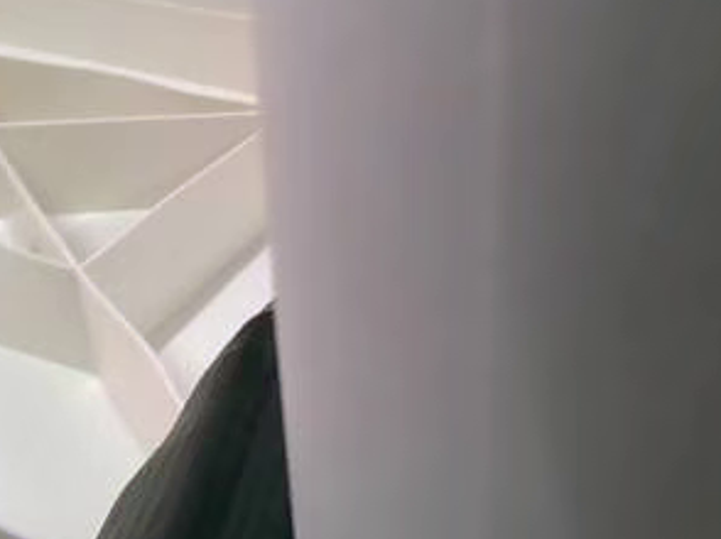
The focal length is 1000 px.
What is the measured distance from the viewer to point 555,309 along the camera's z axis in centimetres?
5.1

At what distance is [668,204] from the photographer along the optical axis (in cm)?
4.7

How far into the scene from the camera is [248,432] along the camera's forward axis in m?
0.069

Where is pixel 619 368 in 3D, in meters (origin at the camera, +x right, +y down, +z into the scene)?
(0.013, 0.005, 0.051)

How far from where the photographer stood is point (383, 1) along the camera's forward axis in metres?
0.050

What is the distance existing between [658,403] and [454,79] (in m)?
0.020

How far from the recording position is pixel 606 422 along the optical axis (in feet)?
0.172

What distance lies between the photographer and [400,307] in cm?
5.6

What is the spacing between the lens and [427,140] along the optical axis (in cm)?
5.1

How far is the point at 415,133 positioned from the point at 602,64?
11mm

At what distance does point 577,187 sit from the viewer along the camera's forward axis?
0.157ft

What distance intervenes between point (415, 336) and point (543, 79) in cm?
1.7

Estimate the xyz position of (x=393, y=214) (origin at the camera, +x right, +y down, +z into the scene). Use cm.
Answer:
(0.2, -0.3, 5.4)

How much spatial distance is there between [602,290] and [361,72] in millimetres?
17

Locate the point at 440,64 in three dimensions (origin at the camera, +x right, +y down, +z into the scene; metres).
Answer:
(0.004, -0.010, 0.049)

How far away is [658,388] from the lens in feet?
0.167

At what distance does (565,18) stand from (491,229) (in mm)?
12
